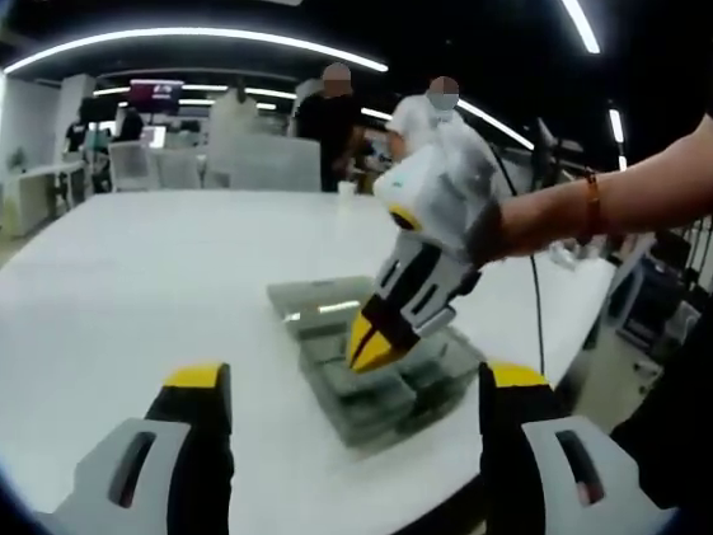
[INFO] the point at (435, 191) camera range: 150 mm
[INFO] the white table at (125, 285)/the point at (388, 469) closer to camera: the point at (388, 469)
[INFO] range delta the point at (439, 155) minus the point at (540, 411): 84 mm
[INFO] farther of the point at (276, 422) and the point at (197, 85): the point at (197, 85)
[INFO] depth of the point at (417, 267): 214 mm
